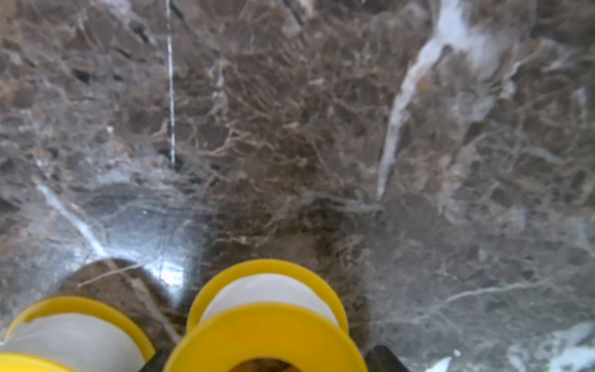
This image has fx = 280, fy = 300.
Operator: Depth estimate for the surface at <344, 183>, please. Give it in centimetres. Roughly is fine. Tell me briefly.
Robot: Maybe 9 centimeters.
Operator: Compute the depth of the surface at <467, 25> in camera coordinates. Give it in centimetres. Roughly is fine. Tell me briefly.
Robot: 8 centimeters, roughly.
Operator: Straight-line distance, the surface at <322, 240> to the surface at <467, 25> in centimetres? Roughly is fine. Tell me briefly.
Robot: About 7 centimeters.
